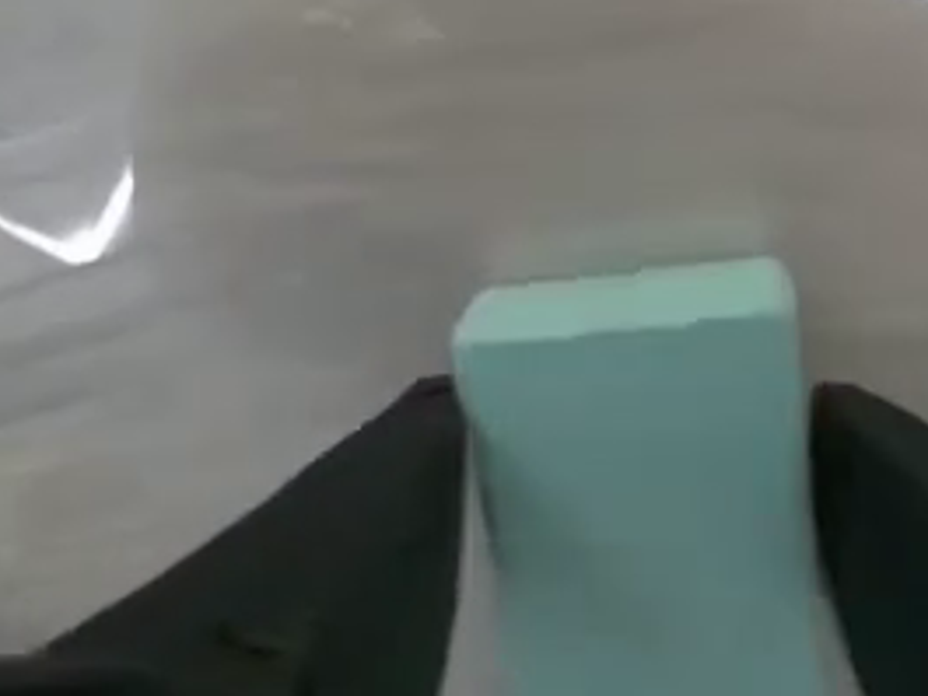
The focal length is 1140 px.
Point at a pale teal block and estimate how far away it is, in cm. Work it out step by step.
Pixel: (635, 396)
Opposite edges: (500, 586), (810, 551)
Size in pixels = √((810 − 500)² + (586 − 551)²) = 312 px
Actual size ≈ 2.8 cm
Distance = focal length × actual size ÷ size in pixels = 1140 × 2.8 ÷ 312 = 10.2 cm
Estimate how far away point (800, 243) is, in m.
0.125
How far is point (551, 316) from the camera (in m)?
0.100
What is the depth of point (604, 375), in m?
0.096
